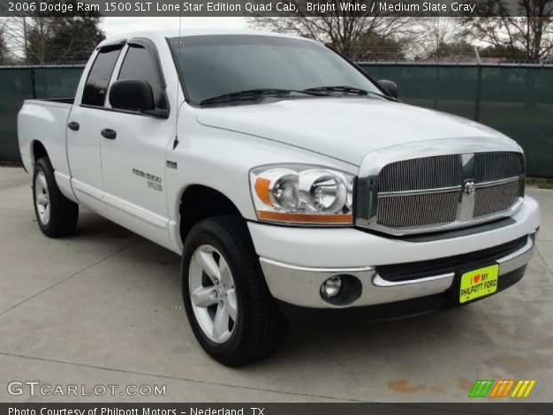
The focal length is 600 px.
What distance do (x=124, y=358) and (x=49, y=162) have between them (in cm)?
315

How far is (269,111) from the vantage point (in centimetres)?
349

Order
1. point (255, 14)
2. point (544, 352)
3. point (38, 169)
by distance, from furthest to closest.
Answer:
point (255, 14) → point (38, 169) → point (544, 352)

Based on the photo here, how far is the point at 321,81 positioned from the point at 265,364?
2040 millimetres

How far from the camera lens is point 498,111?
918 cm

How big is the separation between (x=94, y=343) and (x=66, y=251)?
221 centimetres

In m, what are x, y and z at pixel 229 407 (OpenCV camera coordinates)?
(-0.24, 1.01, 3.01)

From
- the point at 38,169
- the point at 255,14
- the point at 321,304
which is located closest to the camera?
the point at 321,304

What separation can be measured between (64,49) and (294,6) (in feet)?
45.4

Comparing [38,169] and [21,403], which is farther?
[38,169]

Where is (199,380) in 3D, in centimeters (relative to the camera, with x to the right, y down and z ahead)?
(-42, 95, 326)

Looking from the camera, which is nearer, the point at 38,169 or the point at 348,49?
the point at 38,169

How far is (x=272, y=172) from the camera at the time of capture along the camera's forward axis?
9.60 ft

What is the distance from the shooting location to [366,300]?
9.50 feet

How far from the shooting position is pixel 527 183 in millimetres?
9167

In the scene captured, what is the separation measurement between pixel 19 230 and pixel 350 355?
435 cm

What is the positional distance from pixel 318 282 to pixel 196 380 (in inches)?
38.2

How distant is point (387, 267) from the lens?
289 cm

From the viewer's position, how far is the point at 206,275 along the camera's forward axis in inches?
141

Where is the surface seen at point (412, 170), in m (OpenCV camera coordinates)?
(0.68, -0.18, 2.95)

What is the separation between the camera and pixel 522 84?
29.5ft

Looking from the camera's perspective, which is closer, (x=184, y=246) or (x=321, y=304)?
(x=321, y=304)

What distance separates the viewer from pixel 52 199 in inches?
232
